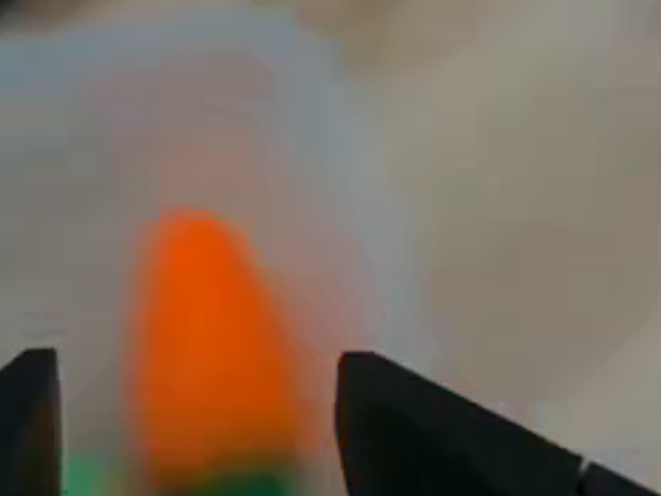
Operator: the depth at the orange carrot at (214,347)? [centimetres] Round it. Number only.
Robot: 20
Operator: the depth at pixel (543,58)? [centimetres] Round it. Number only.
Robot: 27
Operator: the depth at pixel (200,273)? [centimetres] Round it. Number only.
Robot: 21
